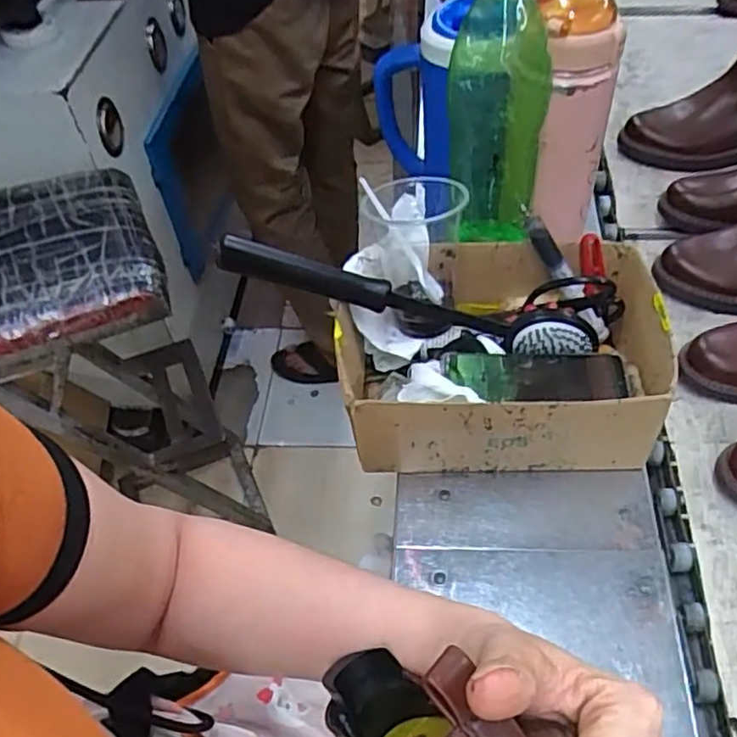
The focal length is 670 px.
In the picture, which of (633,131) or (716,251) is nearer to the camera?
(716,251)

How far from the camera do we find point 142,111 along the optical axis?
49.55 inches

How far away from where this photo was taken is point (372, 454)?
0.591m

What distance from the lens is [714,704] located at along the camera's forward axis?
1.576 ft

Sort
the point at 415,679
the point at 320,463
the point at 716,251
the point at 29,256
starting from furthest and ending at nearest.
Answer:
the point at 320,463, the point at 29,256, the point at 716,251, the point at 415,679

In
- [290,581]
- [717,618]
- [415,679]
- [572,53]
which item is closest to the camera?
[415,679]

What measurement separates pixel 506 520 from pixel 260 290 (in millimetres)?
1194

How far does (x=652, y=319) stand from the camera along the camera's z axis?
1.952ft

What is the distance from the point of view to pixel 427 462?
0.597 meters

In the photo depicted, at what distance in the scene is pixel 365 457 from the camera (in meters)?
0.597

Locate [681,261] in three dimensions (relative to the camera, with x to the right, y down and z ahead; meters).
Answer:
(0.360, -0.114, 0.769)

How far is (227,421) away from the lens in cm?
159.2

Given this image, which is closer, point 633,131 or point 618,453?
point 618,453

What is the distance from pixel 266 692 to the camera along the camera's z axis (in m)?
0.453

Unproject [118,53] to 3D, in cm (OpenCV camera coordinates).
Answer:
(-40.5, -50.0, 123.2)

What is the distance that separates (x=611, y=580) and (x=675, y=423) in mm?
209

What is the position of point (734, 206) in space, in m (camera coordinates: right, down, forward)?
(0.445, -0.187, 0.820)

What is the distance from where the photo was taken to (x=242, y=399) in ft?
5.458

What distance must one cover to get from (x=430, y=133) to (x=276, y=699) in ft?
2.141

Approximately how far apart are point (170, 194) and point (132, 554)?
45.02 inches

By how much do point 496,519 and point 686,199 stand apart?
0.508 m

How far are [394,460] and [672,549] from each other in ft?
0.864

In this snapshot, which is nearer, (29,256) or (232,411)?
(29,256)
